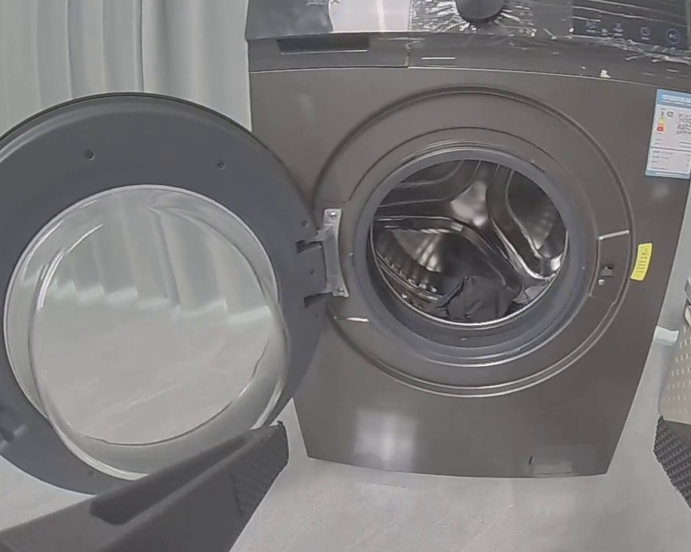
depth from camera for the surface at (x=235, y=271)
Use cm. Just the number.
45.6

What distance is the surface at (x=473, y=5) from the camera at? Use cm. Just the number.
35.0

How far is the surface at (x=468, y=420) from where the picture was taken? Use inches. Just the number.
24.6

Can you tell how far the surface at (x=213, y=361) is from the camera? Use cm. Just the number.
48.4

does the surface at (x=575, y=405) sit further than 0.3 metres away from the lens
yes

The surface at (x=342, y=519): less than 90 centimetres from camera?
yes

